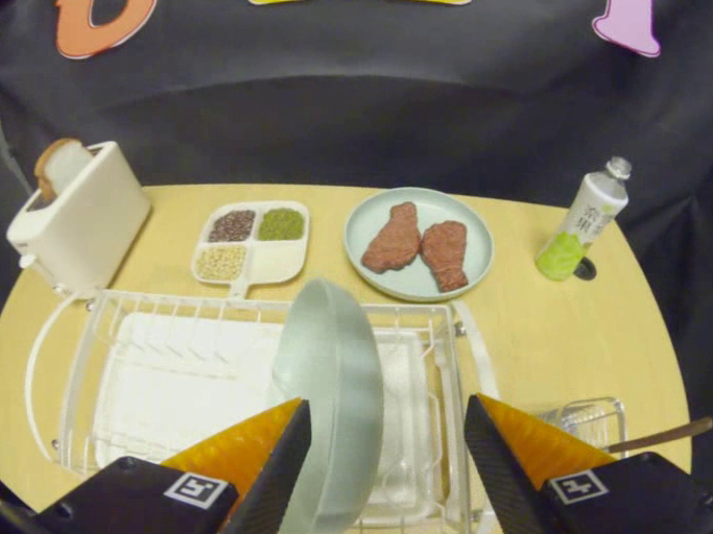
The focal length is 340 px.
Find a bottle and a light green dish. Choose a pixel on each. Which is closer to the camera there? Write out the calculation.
Bottle: at (602, 195), depth ≈ 32.0 cm
Light green dish: at (407, 284), depth ≈ 42.4 cm
Compare the depths: 32.0 < 42.4
Answer: bottle
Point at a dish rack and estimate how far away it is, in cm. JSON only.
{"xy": [175, 352], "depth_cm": 31.7}
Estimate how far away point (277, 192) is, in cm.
55.5
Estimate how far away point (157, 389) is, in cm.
28.7
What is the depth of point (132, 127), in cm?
45.3
